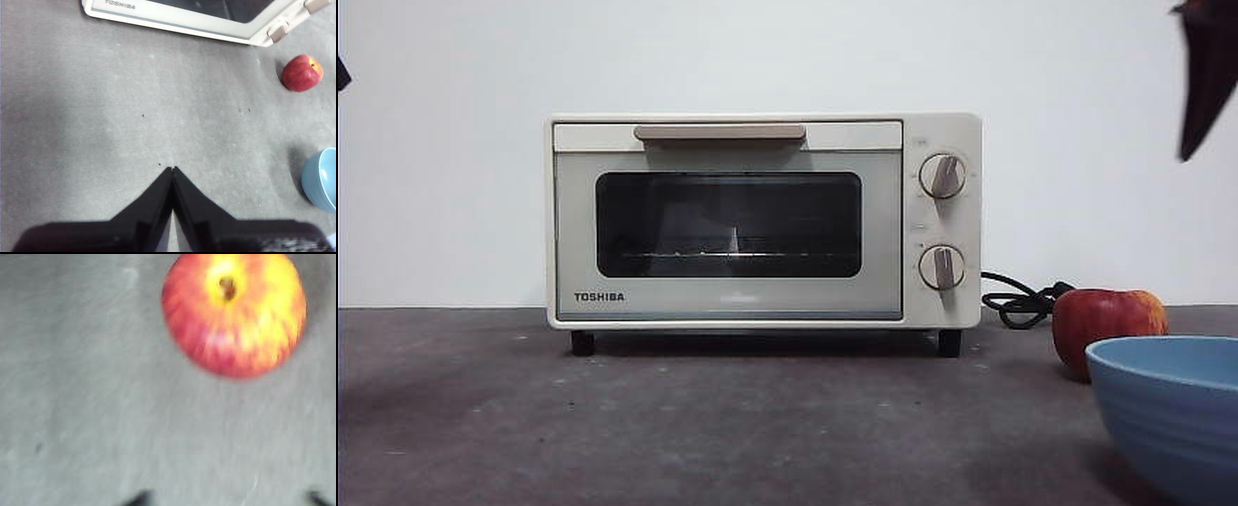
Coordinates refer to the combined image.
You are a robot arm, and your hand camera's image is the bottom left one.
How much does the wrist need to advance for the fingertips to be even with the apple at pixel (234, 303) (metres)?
0.114 metres
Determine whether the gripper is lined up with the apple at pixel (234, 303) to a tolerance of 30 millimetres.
no
